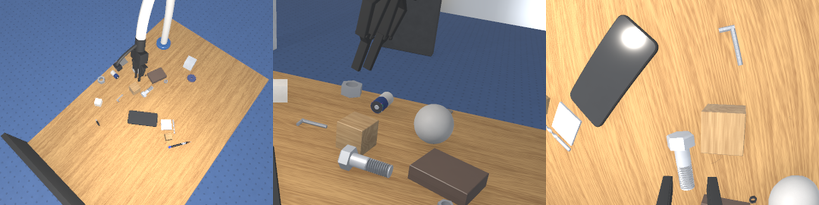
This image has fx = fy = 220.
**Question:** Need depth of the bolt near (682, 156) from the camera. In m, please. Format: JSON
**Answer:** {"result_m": 0.267}

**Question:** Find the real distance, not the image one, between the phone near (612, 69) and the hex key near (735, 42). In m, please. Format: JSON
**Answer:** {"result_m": 0.164}

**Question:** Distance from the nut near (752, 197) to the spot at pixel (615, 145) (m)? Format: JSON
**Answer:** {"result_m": 0.213}

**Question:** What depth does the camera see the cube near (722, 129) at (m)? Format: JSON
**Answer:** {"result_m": 0.225}

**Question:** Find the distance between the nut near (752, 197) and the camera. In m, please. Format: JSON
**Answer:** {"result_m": 0.273}

